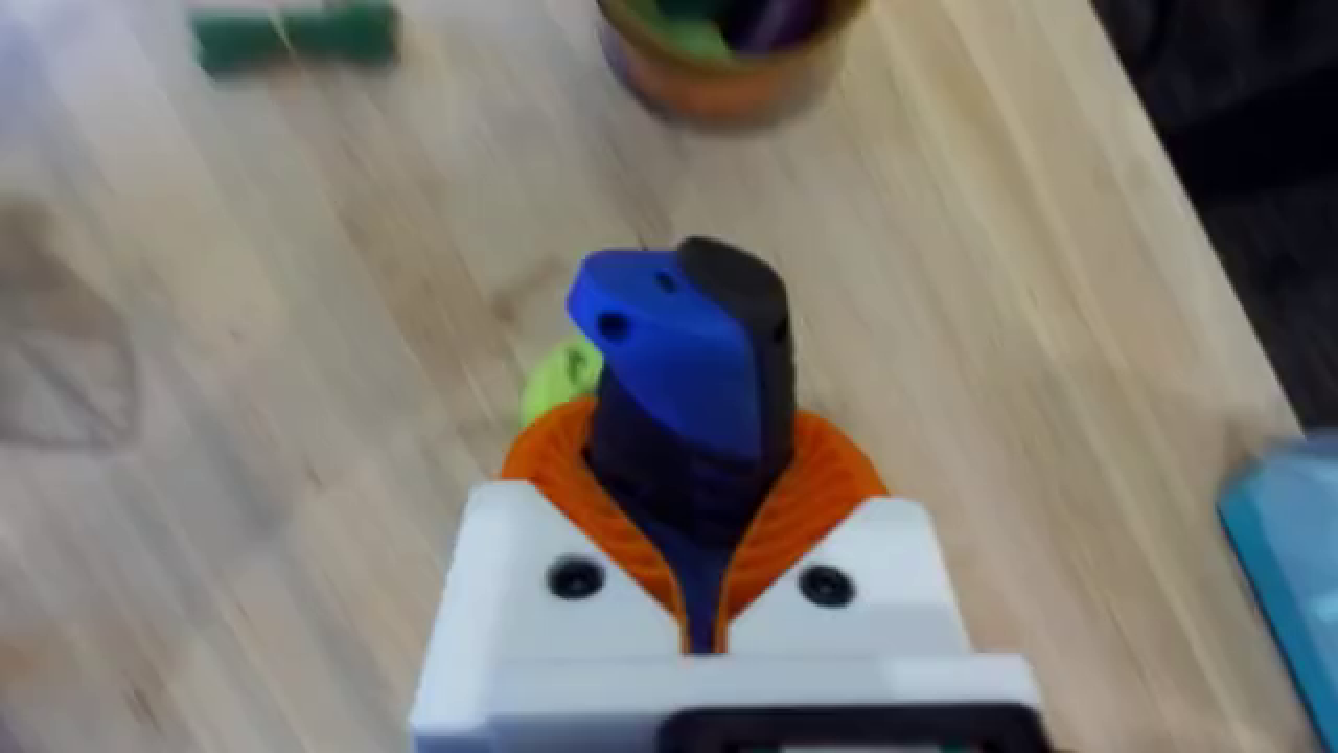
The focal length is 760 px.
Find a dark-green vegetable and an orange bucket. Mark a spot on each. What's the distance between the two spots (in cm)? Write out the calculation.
Dark-green vegetable: pixel (293, 34), depth ≈ 40.9 cm
Orange bucket: pixel (720, 72), depth ≈ 39.7 cm
Offset in the image plane ≈ 22.9 cm
Depth offset = 40.9 − 39.7 = 1.2 cm
Total distance = √(offset in the image plane² + depth offset²) = √(22.9² + 1.2²) = 22.9 cm
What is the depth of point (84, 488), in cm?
40.0
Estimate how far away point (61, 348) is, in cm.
40.0
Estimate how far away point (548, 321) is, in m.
0.439
